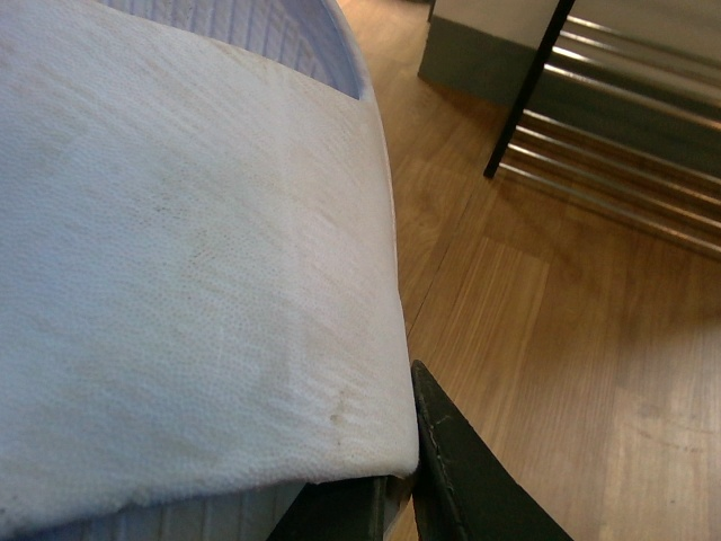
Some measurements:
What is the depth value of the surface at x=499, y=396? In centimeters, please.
In camera coordinates, the surface at x=499, y=396 has a depth of 51.1 centimeters.
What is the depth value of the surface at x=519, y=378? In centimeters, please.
In camera coordinates, the surface at x=519, y=378 has a depth of 52.6 centimeters.
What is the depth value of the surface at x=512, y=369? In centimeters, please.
In camera coordinates, the surface at x=512, y=369 has a depth of 53.2 centimeters.
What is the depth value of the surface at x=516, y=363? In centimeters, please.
In camera coordinates, the surface at x=516, y=363 has a depth of 53.8 centimeters.
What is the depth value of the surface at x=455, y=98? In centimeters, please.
In camera coordinates, the surface at x=455, y=98 has a depth of 84.0 centimeters.
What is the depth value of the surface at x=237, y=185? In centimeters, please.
In camera coordinates, the surface at x=237, y=185 has a depth of 6.7 centimeters.
